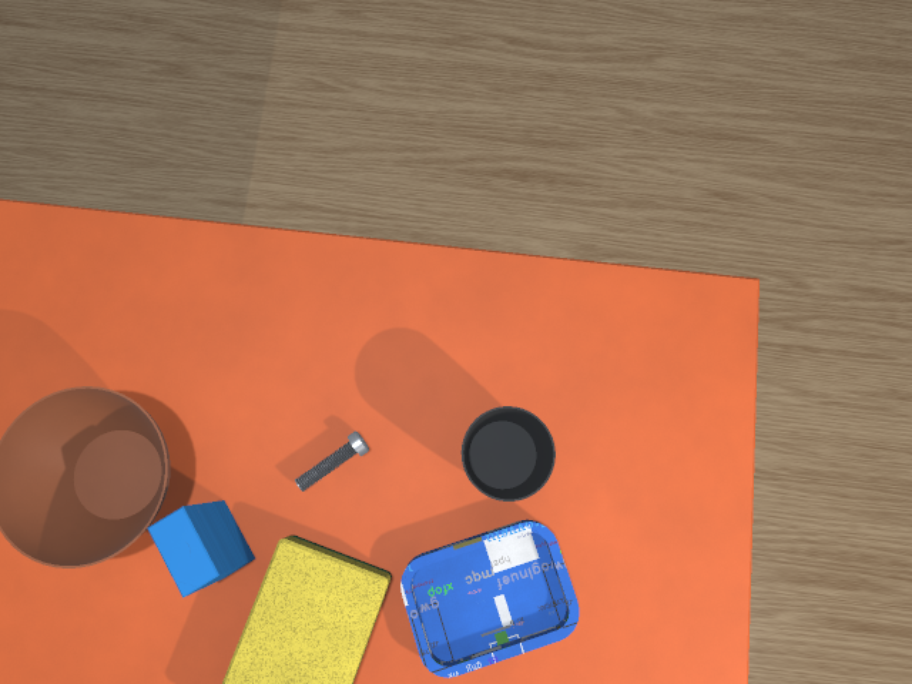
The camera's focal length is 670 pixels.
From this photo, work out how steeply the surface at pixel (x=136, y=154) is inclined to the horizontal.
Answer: Approximately 0 deg.
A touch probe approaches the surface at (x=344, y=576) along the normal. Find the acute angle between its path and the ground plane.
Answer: Approximately 90 deg.
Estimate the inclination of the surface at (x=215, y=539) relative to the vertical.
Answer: Approximately 0 deg.
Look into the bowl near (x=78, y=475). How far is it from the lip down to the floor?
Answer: Approximately 4.4 centimetres.
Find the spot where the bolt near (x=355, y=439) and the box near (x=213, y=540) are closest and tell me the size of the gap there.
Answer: Approximately 4.6 centimetres.
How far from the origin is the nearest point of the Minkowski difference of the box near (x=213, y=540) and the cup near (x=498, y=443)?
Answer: Approximately 14.1 centimetres.
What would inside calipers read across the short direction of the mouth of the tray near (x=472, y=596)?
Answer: Approximately 5.8 centimetres.
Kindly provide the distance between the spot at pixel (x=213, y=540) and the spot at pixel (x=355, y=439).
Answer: Approximately 9.9 centimetres.
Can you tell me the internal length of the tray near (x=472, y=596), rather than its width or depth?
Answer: Approximately 8.6 centimetres.
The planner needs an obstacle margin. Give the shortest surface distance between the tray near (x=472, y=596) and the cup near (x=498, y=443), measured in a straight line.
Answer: Approximately 1.8 centimetres.
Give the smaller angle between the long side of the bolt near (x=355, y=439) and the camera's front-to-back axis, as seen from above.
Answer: Approximately 55 deg.
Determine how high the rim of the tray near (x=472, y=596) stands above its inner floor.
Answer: Approximately 1.0 centimetres.
